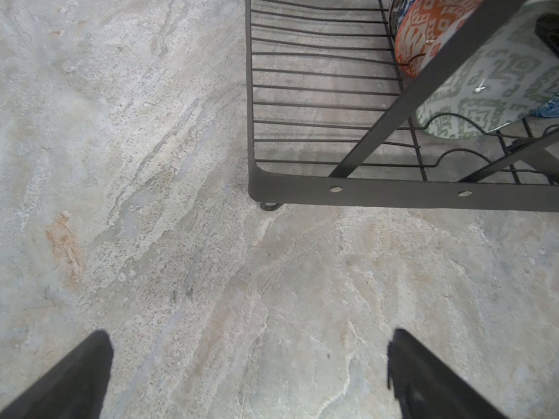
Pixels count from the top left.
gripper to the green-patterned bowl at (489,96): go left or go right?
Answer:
For alignment with the green-patterned bowl at (489,96), the direction of travel is right.
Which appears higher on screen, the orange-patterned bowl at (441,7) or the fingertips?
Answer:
The orange-patterned bowl at (441,7) is higher in the image.
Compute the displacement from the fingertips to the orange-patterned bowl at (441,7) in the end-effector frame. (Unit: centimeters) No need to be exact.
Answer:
To land the fingertips on the orange-patterned bowl at (441,7), translate the gripper 16 centimeters right, 10 centimeters up and 21 centimeters forward.
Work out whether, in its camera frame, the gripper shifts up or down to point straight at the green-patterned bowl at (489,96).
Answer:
In the camera picture, the jaws need to travel toward the green-patterned bowl at (489,96) by going up.
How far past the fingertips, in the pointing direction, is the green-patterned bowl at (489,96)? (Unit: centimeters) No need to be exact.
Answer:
Along where the gripper points, the separation between its tips and the green-patterned bowl at (489,96) is 20 centimeters.
